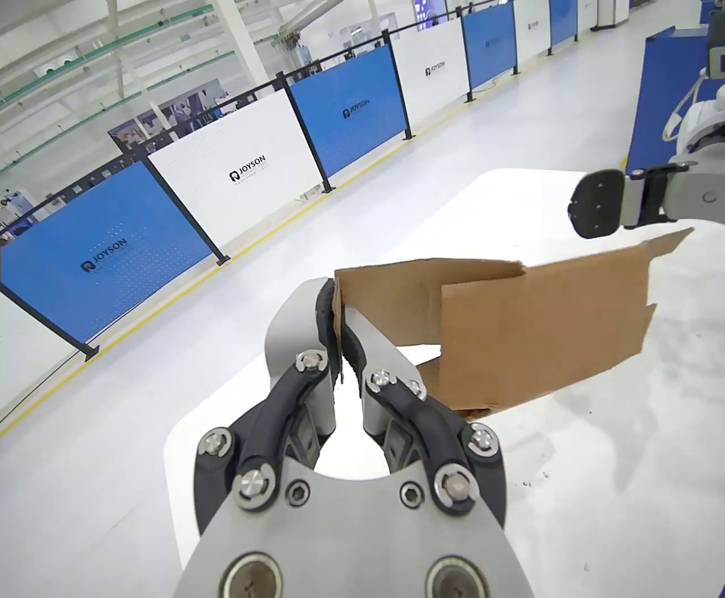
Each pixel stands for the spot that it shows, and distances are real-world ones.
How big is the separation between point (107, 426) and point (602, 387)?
2.270 meters

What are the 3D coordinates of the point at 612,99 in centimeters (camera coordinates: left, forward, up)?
(-261.0, 244.6, 207.6)

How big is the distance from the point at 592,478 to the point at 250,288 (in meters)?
2.122

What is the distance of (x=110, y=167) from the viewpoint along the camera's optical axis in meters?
1.952

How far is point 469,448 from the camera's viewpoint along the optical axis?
0.071 metres

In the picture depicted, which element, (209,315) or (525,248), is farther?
(209,315)

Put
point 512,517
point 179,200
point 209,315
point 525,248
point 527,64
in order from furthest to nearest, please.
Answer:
point 527,64 → point 179,200 → point 209,315 → point 525,248 → point 512,517

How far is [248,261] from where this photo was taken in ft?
8.080

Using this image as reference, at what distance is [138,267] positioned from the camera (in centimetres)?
227.9

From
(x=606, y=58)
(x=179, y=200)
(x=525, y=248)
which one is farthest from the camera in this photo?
(x=606, y=58)

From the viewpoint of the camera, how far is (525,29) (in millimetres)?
3581

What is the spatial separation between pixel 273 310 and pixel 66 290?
1839mm

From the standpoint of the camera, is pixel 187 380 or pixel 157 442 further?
pixel 187 380

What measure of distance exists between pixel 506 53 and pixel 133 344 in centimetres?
584.5

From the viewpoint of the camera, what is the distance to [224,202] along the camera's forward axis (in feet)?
8.254

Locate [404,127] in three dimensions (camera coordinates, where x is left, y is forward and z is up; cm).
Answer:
(-65.9, 338.9, 226.9)

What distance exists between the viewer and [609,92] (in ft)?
8.466

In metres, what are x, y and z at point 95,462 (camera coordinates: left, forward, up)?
(1.430, 1.388, -0.872)

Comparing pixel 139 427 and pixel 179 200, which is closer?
pixel 139 427

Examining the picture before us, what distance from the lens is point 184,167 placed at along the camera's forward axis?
7.365 ft

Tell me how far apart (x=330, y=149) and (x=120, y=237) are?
2.234m

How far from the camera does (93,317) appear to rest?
2.221m

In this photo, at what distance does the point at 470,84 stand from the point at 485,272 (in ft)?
16.070
